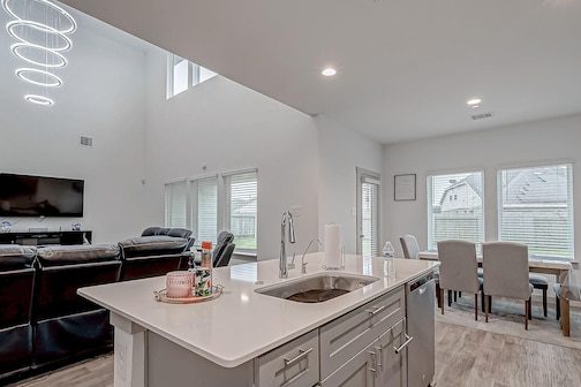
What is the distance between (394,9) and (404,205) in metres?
4.22

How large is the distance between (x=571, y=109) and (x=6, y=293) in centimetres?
645

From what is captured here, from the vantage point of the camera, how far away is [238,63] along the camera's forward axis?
3.10m

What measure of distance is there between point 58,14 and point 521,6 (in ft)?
24.9

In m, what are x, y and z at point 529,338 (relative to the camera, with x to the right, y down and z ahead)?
(2.42, 1.48, 3.24)

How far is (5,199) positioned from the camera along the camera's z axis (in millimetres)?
5741

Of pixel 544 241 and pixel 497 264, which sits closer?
pixel 497 264

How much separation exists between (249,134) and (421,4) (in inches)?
140

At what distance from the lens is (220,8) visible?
7.52ft

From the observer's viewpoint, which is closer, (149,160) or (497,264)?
(497,264)

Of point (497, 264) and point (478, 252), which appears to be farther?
point (478, 252)

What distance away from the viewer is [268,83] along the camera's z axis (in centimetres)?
355

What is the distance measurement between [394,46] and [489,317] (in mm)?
3343

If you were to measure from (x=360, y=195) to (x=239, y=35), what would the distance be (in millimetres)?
3428

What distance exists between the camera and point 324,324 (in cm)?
115

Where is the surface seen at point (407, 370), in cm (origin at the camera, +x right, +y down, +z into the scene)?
(68, 103, 182)

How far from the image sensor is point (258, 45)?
279 centimetres

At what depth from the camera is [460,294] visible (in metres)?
4.82

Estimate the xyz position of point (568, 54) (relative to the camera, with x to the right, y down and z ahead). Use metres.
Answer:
(2.48, -1.23, 3.01)

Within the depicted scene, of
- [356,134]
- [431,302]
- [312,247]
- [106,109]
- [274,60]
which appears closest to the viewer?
[431,302]

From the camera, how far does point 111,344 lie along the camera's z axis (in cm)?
273

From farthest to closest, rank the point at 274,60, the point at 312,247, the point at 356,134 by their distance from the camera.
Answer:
the point at 356,134 > the point at 312,247 > the point at 274,60

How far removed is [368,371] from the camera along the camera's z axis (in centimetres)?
142
